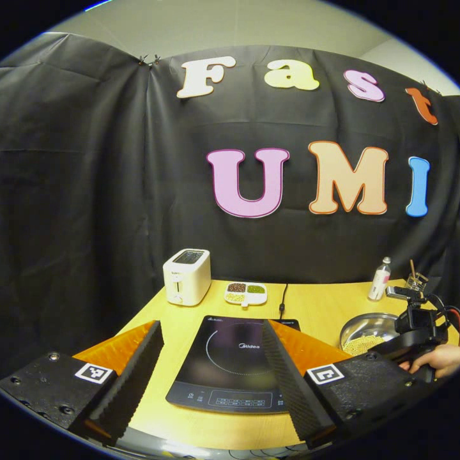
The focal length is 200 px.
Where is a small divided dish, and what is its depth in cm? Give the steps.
Location: (245, 292)
Edge pixels: (224, 294), (267, 294)
Size in pixels = 267 − 224 = 43 px
Physical size ≈ 16.0 cm
Distance from the camera = focal length × physical size / size in pixels = 200 × 16.0 / 43 = 74.4 cm
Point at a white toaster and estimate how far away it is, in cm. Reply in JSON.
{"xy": [186, 276], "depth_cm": 62.3}
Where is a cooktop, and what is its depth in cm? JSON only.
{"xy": [226, 364], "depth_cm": 34.8}
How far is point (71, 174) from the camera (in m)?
0.506
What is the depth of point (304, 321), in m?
0.544
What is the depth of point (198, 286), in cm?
65.4
